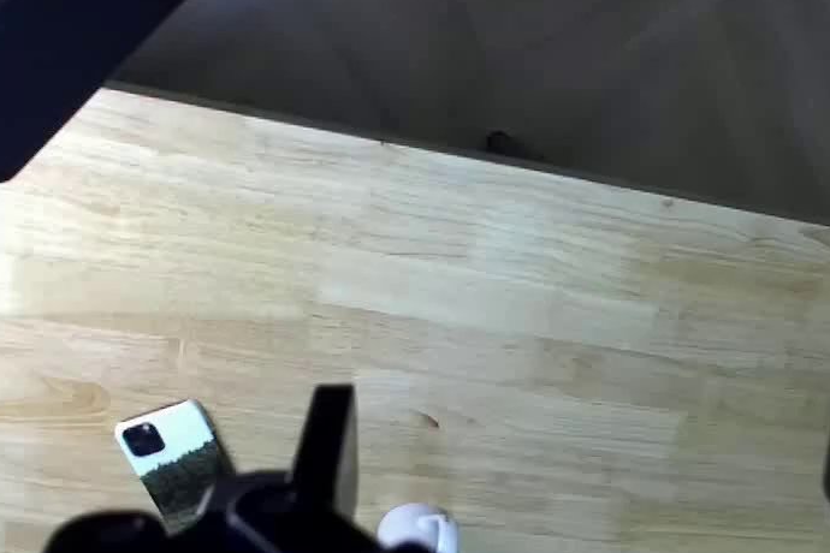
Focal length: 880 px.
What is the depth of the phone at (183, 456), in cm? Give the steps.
Physical size ≈ 7.5 cm
Endpoints: (141, 479), (216, 438)
Size in pixels = √((216 − 141)² + (479 − 438)²) = 85 px
Distance = focal length × physical size / size in pixels = 880 × 7.5 / 85 = 77.6 cm
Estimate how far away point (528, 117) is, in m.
1.399
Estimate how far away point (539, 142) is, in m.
1.417
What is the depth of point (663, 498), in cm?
83.1
